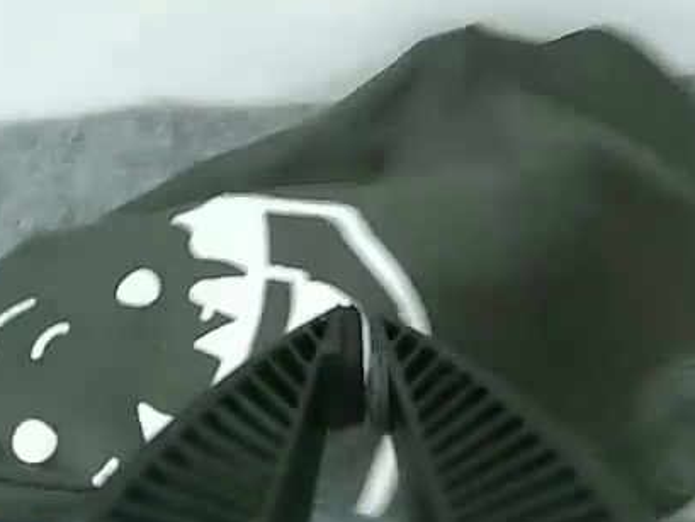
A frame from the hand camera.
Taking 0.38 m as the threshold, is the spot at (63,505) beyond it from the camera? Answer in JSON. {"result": false}
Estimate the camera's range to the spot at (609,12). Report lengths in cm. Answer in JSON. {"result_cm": 24}
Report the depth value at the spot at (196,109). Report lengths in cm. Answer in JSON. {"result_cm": 29}
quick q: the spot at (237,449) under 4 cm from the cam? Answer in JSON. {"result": false}
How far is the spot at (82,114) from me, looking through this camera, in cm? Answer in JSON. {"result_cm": 30}
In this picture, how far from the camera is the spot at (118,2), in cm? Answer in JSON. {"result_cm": 25}
